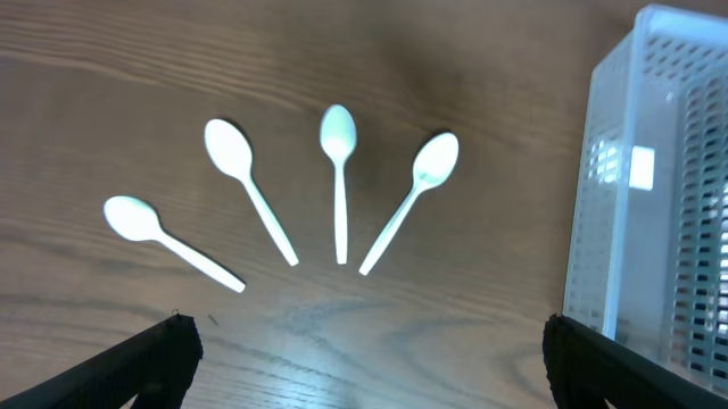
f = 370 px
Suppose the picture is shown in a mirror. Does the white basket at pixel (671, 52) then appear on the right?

No

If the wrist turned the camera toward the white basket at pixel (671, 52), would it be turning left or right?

Right

